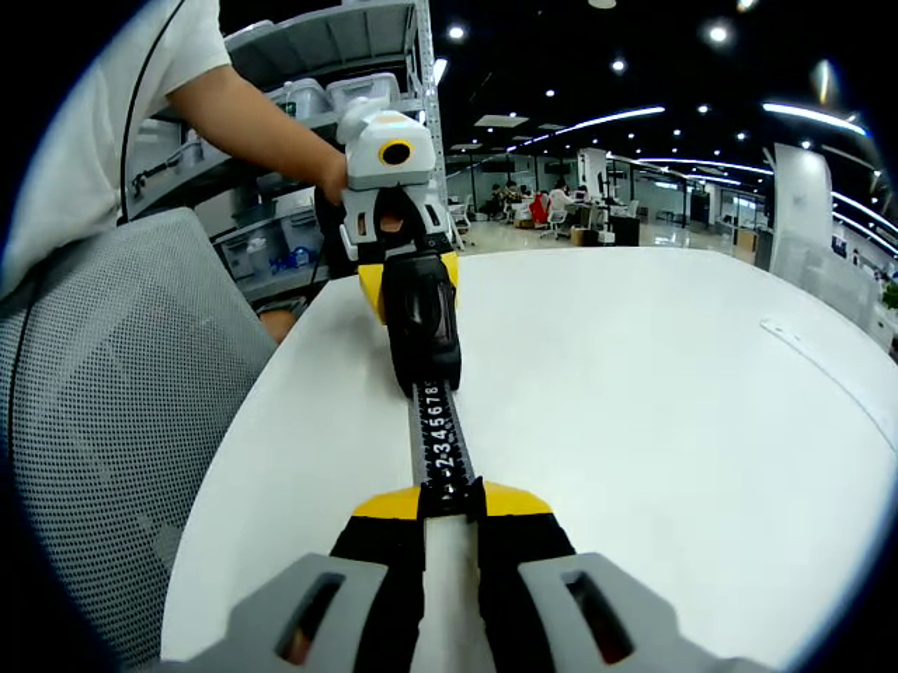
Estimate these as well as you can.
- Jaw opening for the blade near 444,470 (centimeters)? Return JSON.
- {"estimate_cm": 2.3}
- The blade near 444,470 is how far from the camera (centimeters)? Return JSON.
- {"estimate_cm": 12.6}
